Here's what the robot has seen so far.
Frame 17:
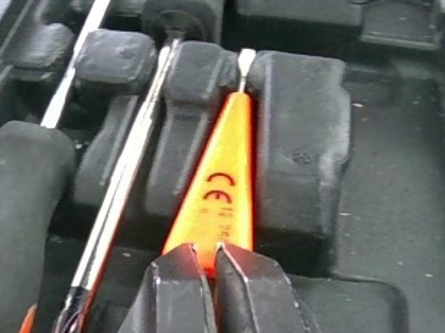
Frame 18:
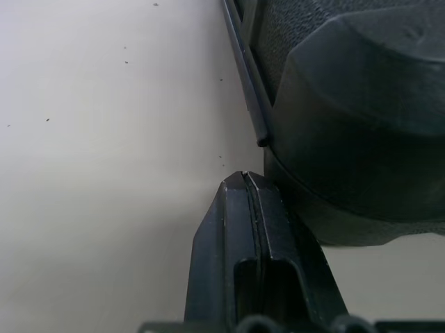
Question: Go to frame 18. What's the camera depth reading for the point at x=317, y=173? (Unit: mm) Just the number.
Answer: 66

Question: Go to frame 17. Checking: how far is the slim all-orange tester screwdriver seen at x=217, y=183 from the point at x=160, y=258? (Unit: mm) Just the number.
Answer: 20

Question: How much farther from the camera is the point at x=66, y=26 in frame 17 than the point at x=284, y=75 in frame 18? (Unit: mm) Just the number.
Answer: 73

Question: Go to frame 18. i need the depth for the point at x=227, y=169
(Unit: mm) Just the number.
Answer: 112

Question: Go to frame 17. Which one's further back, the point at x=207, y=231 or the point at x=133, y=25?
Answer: point at x=133, y=25

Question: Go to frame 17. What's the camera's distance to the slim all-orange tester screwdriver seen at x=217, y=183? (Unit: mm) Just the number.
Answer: 109

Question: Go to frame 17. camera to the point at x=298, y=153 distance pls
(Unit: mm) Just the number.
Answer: 114

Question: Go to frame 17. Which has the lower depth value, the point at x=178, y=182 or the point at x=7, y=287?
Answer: point at x=7, y=287

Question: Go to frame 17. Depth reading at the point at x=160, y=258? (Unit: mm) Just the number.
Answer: 115

